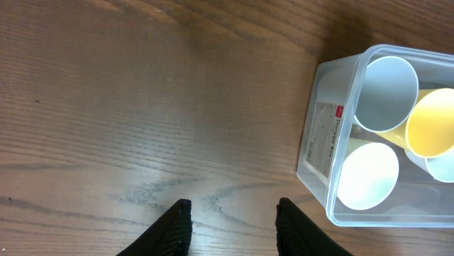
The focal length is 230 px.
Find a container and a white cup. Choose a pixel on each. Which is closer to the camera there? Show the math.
Container: pixel (416, 206), depth ≈ 39.0 cm
White cup: pixel (369, 173), depth ≈ 24.7 cm
Depths: 24.7 < 39.0
Closer to the camera: white cup
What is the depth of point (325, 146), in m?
0.253
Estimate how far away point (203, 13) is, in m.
0.263
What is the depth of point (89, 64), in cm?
25.1
